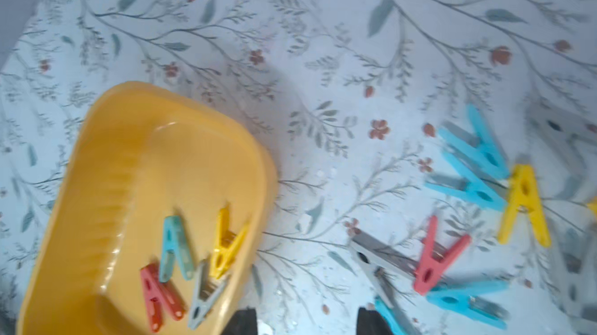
Q1. what side of the gripper is the yellow clothespin at (524, 196) on, horizontally speaking, in this image?
A1. Right.

Q2. Tell me whether the yellow peg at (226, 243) is left or right of the teal clothespin at (456, 298) in the image.
A2. Left.

Q3. Direction in the image for moving the teal clothespin at (456, 298) to the yellow clothespin at (524, 196)? Answer up or down.
A3. Up.

Q4. Would a 6.6 centimetres advance of the gripper push its fingertips past the spot where they're even with the yellow clothespin at (524, 196)?
A4. No.

Q5. To drag the yellow peg across to the teal clothespin at (456, 298), does it go up or down in the image?
A5. Down.

